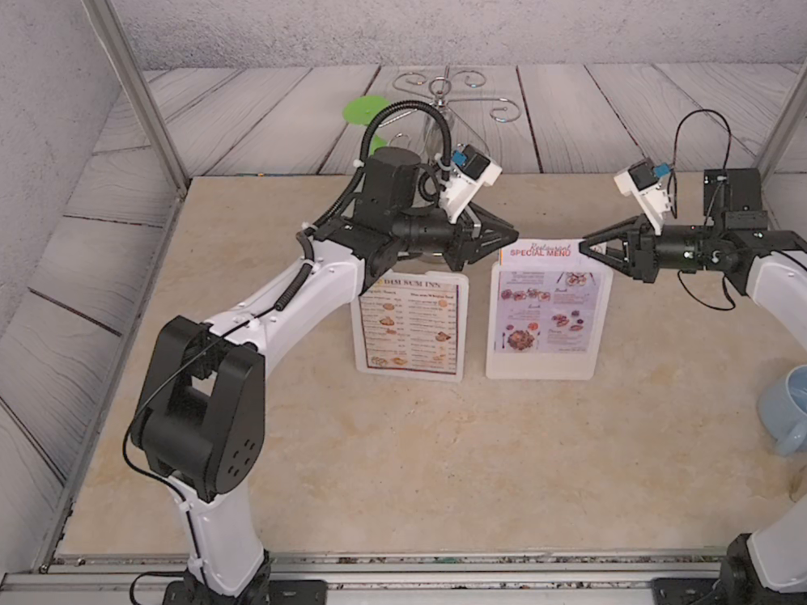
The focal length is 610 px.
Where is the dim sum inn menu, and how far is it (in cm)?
(411, 323), 88.3 cm
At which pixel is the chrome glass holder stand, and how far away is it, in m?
(441, 91), 0.910 m
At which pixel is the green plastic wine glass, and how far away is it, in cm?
(359, 112), 94.0 cm
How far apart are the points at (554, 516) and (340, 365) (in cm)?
38.3
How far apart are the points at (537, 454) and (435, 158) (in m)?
0.461
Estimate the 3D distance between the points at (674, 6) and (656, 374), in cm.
59.5
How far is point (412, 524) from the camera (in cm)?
82.2
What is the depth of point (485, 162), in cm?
73.9
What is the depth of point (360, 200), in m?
0.705
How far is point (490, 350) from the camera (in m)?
0.919
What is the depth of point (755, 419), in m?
0.913
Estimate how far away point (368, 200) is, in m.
0.701
